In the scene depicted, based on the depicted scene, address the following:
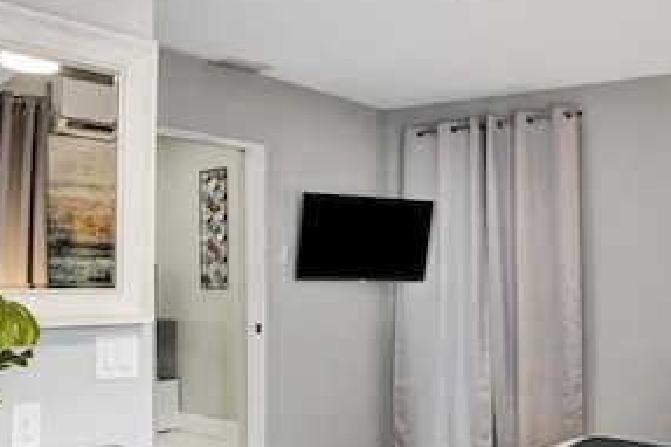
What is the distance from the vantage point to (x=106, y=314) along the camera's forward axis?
79.8 inches

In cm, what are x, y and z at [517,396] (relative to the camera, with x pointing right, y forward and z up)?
(116, 467, -110)

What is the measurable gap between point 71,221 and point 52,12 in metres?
0.52

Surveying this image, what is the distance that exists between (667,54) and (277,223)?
242 centimetres

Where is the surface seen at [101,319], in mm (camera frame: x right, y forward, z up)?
(-600, 2011, -255)

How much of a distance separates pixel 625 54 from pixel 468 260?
5.42ft

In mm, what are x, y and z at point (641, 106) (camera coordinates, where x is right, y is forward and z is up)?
(1794, 4433, 674)

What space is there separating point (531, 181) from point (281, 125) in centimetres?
160

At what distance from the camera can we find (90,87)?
2.09 m

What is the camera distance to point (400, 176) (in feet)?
18.0

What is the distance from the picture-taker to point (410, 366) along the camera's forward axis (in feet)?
17.2

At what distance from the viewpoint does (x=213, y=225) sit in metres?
5.62

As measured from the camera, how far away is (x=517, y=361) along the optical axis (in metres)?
4.69

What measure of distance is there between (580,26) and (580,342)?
74.2 inches

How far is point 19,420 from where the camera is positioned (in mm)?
1876

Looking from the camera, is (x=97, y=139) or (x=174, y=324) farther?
(x=174, y=324)

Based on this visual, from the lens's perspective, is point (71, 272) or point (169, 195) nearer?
point (71, 272)

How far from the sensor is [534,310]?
183 inches

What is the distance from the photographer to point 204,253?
226 inches

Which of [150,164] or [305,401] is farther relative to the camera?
[305,401]

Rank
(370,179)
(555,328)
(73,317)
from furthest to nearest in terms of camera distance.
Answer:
(370,179), (555,328), (73,317)

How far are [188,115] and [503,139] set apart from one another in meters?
1.97

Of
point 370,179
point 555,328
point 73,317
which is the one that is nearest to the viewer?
point 73,317
